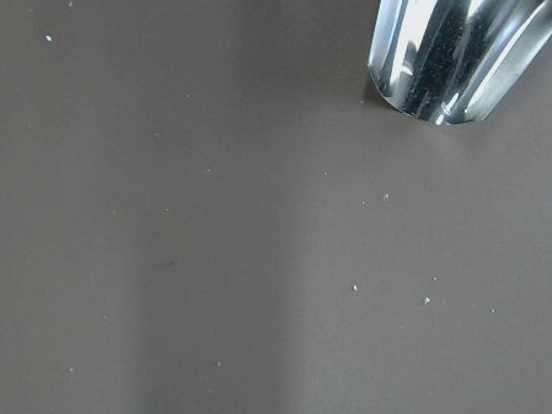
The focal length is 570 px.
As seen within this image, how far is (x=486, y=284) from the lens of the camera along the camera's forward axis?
1.023 ft

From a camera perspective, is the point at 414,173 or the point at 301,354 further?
the point at 301,354

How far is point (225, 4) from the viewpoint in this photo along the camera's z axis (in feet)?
1.03

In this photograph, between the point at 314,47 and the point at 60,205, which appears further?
the point at 60,205

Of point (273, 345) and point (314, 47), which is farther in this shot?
point (273, 345)

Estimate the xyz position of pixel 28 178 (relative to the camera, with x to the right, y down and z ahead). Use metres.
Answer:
(-0.144, -0.017, 0.341)

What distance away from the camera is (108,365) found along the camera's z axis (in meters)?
0.35

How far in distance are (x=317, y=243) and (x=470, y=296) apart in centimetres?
9.0

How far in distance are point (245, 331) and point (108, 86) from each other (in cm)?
16.1

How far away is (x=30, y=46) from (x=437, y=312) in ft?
0.91

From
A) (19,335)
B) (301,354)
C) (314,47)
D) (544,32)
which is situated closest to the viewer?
(544,32)

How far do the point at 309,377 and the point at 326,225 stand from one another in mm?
89

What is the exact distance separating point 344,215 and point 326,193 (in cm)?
1.6

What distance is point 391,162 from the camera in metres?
0.31

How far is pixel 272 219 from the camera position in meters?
0.32

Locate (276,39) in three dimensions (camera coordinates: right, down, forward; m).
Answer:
(0.000, -0.093, 0.313)

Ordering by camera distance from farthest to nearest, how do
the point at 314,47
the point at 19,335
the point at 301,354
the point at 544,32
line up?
the point at 19,335, the point at 301,354, the point at 314,47, the point at 544,32

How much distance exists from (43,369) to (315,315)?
0.545 feet

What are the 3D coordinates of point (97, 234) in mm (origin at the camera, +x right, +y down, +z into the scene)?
(-103, 15, 339)

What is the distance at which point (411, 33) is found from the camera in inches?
11.20

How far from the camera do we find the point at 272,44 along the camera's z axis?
1.027ft

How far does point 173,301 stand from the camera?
13.27 inches

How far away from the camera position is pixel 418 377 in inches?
12.71
